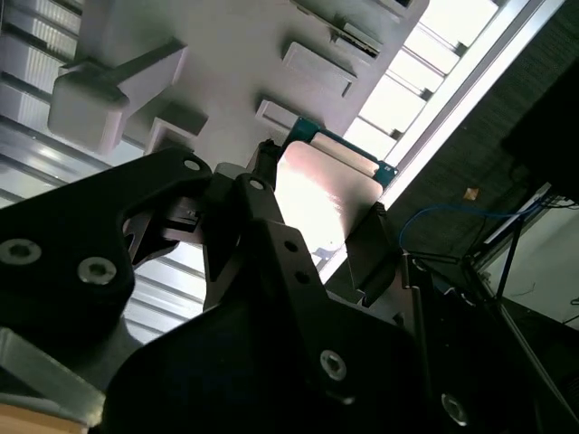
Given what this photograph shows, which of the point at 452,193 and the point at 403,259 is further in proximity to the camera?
the point at 452,193

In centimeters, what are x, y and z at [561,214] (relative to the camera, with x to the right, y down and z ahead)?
(86.6, 0.1, 112.3)

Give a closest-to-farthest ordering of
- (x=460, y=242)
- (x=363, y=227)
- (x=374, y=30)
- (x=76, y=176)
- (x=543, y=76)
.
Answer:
1. (x=363, y=227)
2. (x=374, y=30)
3. (x=76, y=176)
4. (x=543, y=76)
5. (x=460, y=242)

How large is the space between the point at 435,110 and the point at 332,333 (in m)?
0.274

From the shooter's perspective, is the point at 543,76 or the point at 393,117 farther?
the point at 543,76

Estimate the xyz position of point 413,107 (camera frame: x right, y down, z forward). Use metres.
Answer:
(0.104, -0.089, 0.296)

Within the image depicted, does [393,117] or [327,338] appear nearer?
[327,338]

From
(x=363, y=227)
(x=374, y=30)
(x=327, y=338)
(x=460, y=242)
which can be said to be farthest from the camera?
(x=460, y=242)

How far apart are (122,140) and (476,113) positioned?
3.621 feet

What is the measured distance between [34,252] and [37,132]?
1.022ft

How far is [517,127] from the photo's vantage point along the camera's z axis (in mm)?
1117

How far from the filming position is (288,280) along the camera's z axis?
78mm

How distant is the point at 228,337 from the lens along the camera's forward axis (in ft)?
0.227

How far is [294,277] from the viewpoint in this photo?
8.1 centimetres

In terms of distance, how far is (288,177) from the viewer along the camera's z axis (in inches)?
5.85

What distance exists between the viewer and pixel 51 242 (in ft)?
0.216

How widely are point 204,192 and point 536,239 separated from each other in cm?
136.1

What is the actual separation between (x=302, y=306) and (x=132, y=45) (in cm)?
27.0

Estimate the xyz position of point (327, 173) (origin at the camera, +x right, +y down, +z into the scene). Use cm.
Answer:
(1.6, -1.7, 14.9)

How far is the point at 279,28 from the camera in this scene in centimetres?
25.9

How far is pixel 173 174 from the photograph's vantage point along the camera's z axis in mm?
101

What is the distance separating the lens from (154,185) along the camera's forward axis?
0.094 m

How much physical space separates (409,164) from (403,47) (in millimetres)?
99
